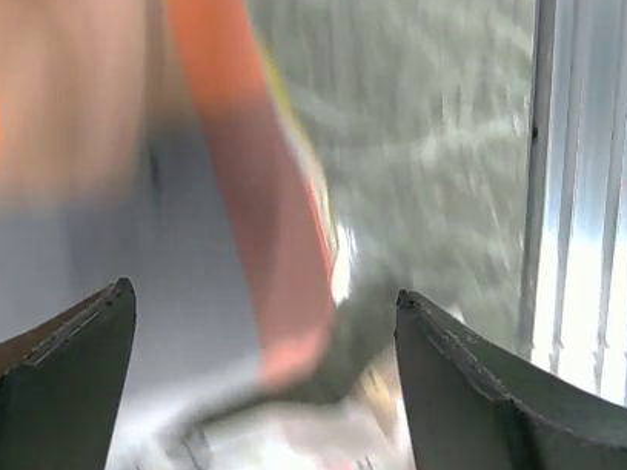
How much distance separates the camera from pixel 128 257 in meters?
0.217

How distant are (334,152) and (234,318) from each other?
0.119m

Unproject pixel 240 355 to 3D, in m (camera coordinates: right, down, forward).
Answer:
(-0.029, 0.047, 0.234)

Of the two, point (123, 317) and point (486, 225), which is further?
point (486, 225)

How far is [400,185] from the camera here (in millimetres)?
322

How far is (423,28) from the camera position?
314mm

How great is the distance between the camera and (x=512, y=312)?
1.131 ft

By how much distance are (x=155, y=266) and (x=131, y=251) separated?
10mm

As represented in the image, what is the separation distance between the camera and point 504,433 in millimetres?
76

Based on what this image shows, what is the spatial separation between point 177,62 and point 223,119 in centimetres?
2.6

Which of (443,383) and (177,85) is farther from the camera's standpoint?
(177,85)

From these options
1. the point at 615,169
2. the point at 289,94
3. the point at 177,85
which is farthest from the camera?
the point at 615,169

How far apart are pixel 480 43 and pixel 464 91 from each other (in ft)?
0.087

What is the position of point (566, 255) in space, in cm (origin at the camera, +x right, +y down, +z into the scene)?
(14.4, 1.2, 34.7)

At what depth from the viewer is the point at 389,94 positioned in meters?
0.315

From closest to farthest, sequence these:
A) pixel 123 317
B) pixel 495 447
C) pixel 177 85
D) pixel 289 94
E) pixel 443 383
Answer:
pixel 495 447 → pixel 443 383 → pixel 123 317 → pixel 177 85 → pixel 289 94

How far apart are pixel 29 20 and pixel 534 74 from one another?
253 millimetres

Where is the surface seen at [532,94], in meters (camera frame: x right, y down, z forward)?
(0.119, -0.077, 0.331)

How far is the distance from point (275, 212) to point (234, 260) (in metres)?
0.024

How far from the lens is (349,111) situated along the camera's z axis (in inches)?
12.26

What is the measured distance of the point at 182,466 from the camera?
25.9cm

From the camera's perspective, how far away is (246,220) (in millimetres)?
223

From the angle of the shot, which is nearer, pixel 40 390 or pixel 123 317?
pixel 40 390
